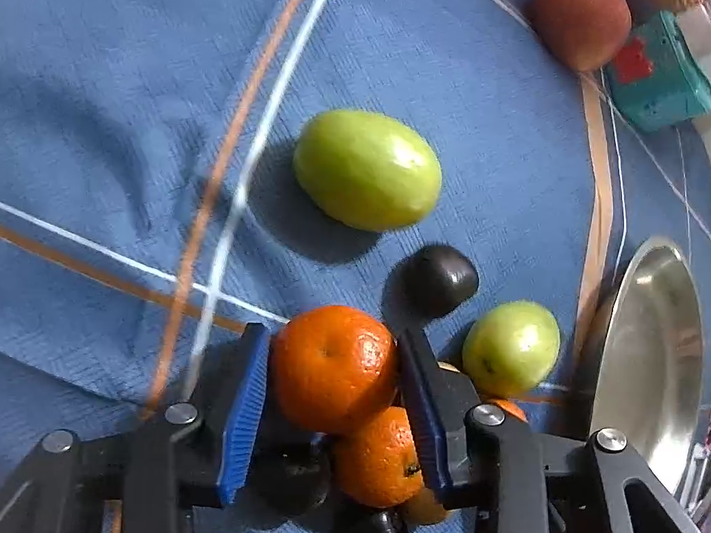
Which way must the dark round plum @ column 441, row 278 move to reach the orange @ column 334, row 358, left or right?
left
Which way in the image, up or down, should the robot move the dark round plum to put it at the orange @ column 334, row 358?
down
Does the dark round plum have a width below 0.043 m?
yes
